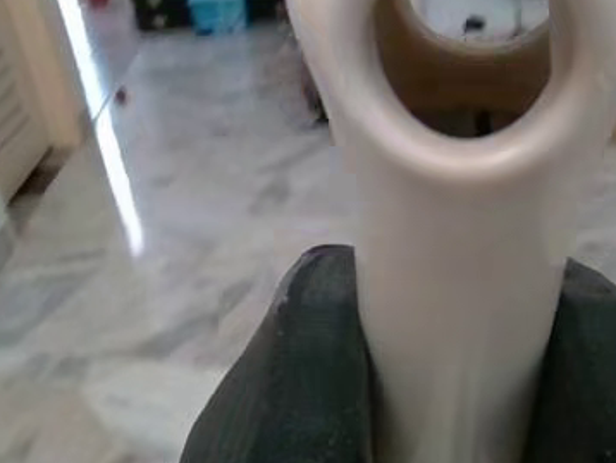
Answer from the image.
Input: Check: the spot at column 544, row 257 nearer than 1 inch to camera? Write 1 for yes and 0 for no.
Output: 0
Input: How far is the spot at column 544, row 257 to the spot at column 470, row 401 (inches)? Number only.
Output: 0.7
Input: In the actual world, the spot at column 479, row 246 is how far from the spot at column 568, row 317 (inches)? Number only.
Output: 0.9
